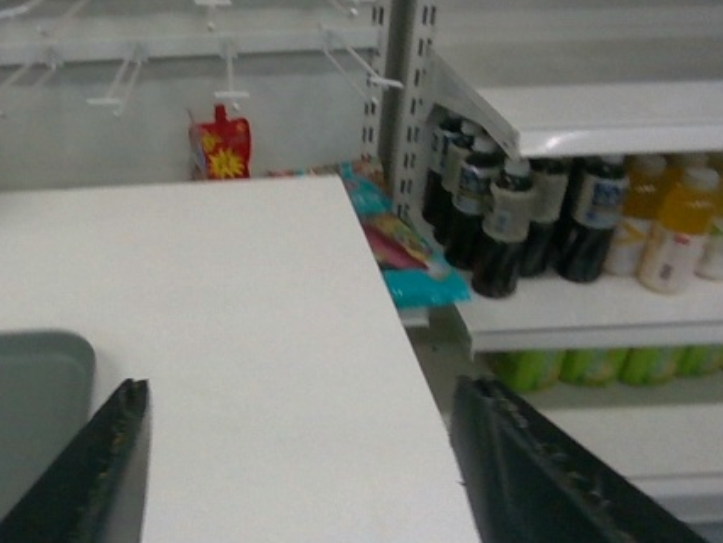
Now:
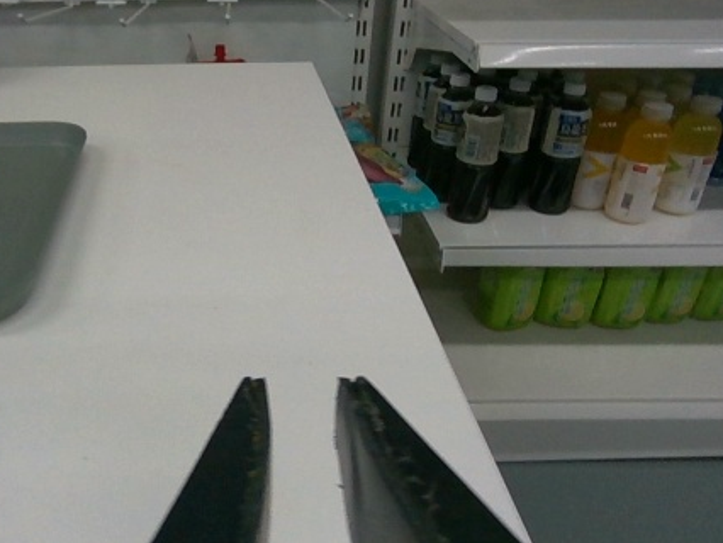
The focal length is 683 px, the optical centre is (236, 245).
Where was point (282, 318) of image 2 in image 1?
out of view
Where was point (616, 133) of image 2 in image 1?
[655, 199]
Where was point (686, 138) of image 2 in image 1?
out of view
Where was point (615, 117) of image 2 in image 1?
[653, 181]
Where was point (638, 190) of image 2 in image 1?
[678, 262]
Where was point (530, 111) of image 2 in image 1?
[562, 179]
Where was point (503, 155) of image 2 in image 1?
[533, 226]
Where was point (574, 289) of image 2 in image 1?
[601, 352]
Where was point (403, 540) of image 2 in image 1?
on the gripper
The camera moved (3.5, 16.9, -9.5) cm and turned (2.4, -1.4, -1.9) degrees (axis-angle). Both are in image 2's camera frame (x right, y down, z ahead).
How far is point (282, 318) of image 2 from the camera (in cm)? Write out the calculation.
In image 1: out of view, so can't triangulate
Estimated depth: about 35.5 cm
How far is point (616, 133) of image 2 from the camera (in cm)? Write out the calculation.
In image 1: (655, 199)
Lens distortion: small
Corrected for the turn = (655, 199) rotated by (-2.4, 1.4, 1.9) degrees = (679, 242)
Shift in y = 242 - 133 = 109 px
Pixels from centre = 242 - 245 = -3 px
Depth = (focal length * move down - pixels from centre * move ahead) / shift = (683 * 16.9 - (-3) * (-9.5)) / 109 = (11542.7 - 28.5) / 109 = 11514.2 / 109 = 105.6 cm
